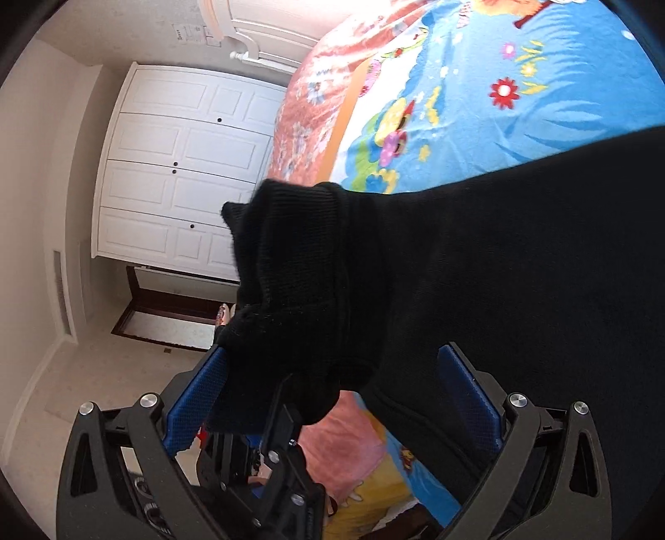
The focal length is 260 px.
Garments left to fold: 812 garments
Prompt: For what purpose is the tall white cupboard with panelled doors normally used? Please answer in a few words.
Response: Storing clothes and belongings

Prompt: Find the depth of pixel <212, 84>.
Response: 140.8 centimeters

Prompt: How far into the scene is the point at <520, 257>, counting from the camera?
Response: 11.9 centimeters

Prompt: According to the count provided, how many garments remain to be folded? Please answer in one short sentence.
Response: There are 812 garments left to fold.

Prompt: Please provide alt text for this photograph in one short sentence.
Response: A robotic gripper is positioned at a black garment with a ribbed edge, beside colourful cartoon-printed bedding.

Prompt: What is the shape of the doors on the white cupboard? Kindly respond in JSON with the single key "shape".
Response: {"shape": "rectangular"}

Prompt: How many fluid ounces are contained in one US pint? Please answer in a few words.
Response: 16 US fluid ounces

